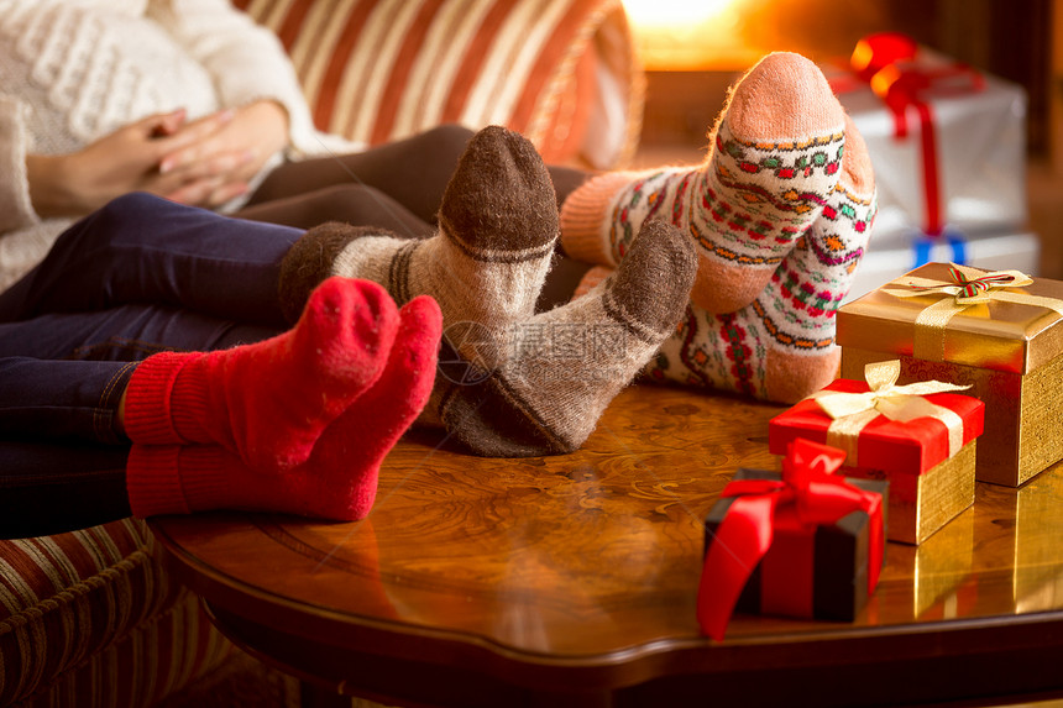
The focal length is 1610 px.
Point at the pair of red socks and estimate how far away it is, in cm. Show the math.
Pixel: (283, 409)
Endpoints: (127, 478), (439, 340)
Size in pixels = √((439 - 127)² + (478 - 340)²) = 341 px
True size ≈ 22.8 cm
Depth = focal length · true size / size in pixels = 1610 · 22.8 / 341 = 107.6 cm
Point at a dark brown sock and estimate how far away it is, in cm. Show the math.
Pixel: (464, 245)
Endpoints: (281, 294), (555, 210)
Size in pixels = √((555 - 281)² + (294 - 210)²) = 287 px
True size ≈ 20.4 cm
Depth = focal length · true size / size in pixels = 1610 · 20.4 / 287 = 114.4 cm
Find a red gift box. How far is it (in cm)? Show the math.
Pixel: (897, 446)
Endpoints: (796, 404), (972, 478)
Size in pixels = √((972 - 796)² + (478 - 404)²) = 191 px
True size ≈ 12.6 cm
Depth = focal length · true size / size in pixels = 1610 · 12.6 / 191 = 106.2 cm
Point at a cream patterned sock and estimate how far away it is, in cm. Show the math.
Pixel: (783, 307)
Endpoints: (716, 388), (874, 183)
Size in pixels = √((874 - 716)² + (388 - 183)²) = 259 px
True size ≈ 21.2 cm
Depth = focal length · true size / size in pixels = 1610 · 21.2 / 259 = 131.8 cm
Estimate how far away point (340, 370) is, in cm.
101.3
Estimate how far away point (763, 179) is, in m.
1.188
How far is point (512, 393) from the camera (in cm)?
119.7
